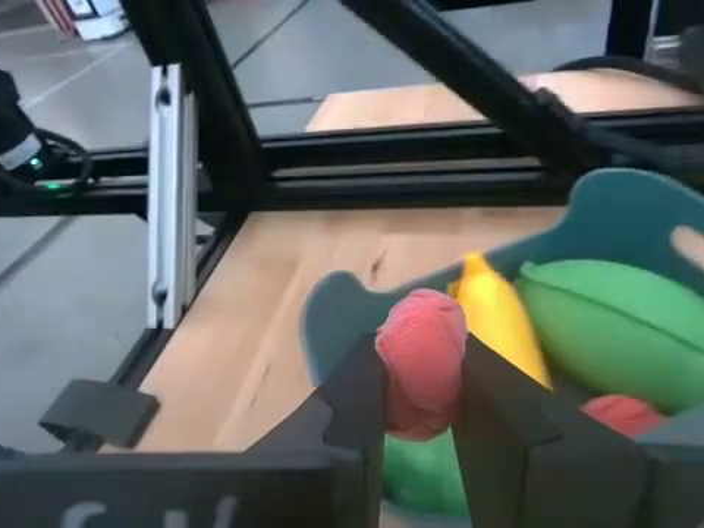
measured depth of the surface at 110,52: 149.3 inches
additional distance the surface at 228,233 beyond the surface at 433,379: 9.6 inches
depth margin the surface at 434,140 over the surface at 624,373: 6.7 inches
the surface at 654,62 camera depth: 13.9 inches
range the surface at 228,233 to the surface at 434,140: 6.2 inches
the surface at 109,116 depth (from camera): 105.7 inches
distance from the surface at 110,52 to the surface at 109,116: 58.8 inches
